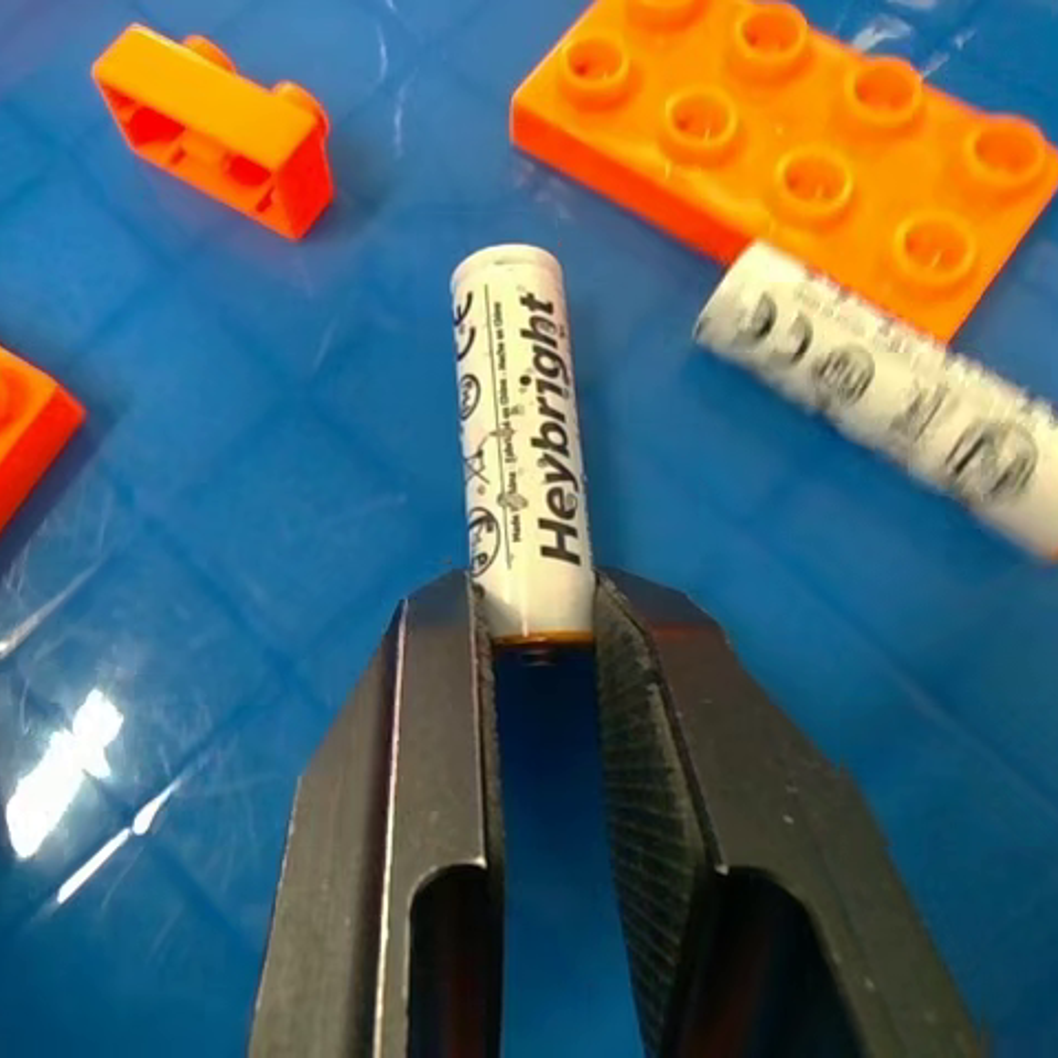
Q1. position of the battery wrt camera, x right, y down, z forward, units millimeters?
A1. (14, -9, 103)

